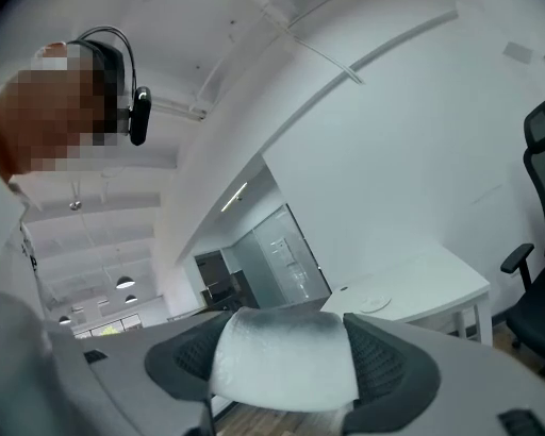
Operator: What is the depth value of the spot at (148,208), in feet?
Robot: approximately 13 feet
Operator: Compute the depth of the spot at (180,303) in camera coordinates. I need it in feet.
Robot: approximately 16 feet
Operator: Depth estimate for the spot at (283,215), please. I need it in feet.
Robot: approximately 13 feet
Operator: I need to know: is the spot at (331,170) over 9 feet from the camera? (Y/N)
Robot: N
